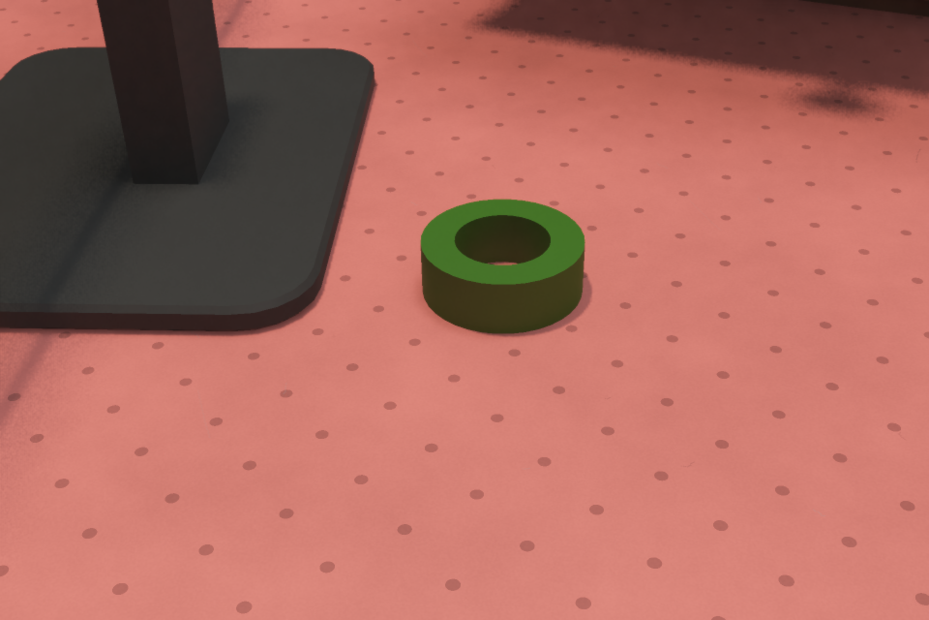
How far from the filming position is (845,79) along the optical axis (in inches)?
20.80

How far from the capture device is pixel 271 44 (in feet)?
1.883

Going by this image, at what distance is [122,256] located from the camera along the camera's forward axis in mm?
391

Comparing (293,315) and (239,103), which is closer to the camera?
(293,315)

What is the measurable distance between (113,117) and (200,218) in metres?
0.101

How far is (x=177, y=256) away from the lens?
39.0 cm

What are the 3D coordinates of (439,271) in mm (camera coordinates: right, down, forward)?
(-8, -12, 365)

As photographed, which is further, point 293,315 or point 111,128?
point 111,128

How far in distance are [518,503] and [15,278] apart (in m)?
0.191

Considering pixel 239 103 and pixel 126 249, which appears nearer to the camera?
pixel 126 249

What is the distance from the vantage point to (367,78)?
51.2cm

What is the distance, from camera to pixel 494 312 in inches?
14.30

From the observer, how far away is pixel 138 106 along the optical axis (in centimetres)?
41.5

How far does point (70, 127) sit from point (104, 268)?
0.386ft

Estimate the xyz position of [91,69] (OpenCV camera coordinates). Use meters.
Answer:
(-0.171, -0.111, 0.525)

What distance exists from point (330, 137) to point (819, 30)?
0.888 feet

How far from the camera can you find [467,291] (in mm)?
361

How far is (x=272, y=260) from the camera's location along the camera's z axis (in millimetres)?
388

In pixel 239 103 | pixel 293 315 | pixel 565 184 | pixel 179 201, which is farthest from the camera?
pixel 239 103

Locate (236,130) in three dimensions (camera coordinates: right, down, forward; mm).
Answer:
(-94, -74, 471)

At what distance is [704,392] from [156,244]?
193mm

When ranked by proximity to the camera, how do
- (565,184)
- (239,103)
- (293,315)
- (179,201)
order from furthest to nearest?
1. (239,103)
2. (565,184)
3. (179,201)
4. (293,315)

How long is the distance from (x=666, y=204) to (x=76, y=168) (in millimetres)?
228
